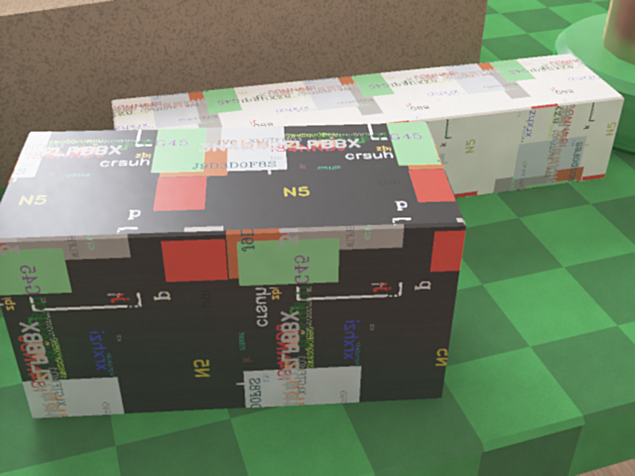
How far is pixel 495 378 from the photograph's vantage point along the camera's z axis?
26.8cm

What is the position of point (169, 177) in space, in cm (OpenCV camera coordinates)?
(-4.3, -1.8, 23.7)

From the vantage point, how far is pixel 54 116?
35.0cm

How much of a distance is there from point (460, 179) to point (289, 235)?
0.488 feet

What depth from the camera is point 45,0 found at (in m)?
0.532

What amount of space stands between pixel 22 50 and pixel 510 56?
0.274 metres

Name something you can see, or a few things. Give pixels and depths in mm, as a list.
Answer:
- box (229, 267): 223 mm

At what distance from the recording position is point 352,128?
0.262m

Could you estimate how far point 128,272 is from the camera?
0.726ft

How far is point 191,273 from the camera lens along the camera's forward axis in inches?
8.78

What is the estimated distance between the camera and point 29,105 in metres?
0.343

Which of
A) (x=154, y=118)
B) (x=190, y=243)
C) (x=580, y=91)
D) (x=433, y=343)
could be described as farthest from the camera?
(x=580, y=91)

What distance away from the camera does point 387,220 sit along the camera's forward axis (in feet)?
0.724

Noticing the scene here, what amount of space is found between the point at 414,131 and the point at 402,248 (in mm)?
53

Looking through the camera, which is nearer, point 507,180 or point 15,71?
point 15,71

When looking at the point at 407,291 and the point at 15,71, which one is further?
the point at 15,71

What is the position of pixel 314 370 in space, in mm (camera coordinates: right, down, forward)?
(-1, 40, 248)
